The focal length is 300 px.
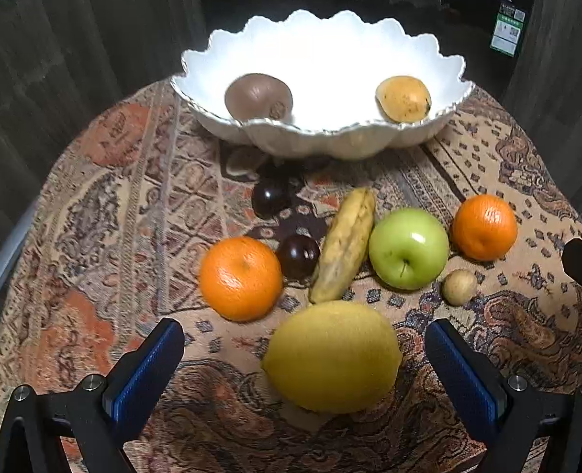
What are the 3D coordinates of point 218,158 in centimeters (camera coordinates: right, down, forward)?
(-6.7, -7.1, 25.9)

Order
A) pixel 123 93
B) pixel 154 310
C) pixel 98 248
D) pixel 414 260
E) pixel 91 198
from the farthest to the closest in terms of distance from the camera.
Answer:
1. pixel 123 93
2. pixel 91 198
3. pixel 98 248
4. pixel 154 310
5. pixel 414 260

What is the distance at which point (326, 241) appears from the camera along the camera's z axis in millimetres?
175

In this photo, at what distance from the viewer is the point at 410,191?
21.9cm

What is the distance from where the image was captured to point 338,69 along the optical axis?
1.043ft

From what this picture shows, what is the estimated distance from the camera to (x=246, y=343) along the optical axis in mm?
164

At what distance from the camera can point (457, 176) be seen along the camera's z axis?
224 mm

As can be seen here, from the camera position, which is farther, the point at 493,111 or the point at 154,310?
the point at 493,111

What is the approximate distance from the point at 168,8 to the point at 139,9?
0.249 feet

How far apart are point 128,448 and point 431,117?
0.291m

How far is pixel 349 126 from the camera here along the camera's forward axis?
0.543 ft

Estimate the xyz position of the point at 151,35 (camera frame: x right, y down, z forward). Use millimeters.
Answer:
(-275, -388, 427)

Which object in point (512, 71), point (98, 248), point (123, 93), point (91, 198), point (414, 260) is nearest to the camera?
point (414, 260)

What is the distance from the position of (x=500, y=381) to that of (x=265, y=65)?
14.66 inches

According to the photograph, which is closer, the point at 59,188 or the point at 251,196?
the point at 251,196

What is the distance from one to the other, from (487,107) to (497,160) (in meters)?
0.109

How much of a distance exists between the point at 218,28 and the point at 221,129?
0.460m

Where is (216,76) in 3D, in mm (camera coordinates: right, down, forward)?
(-83, -172, 278)

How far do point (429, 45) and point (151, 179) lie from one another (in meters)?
0.331

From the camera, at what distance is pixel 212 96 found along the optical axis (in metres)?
0.261

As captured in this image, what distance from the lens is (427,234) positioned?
15.0 cm

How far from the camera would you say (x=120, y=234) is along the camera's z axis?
217 millimetres
